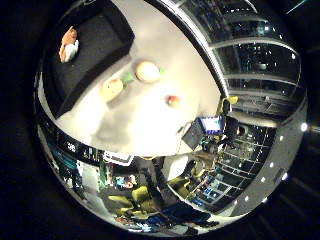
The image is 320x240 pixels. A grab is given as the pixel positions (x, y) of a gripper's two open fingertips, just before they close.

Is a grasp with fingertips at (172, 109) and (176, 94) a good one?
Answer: Yes

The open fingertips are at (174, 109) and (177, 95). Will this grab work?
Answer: Yes

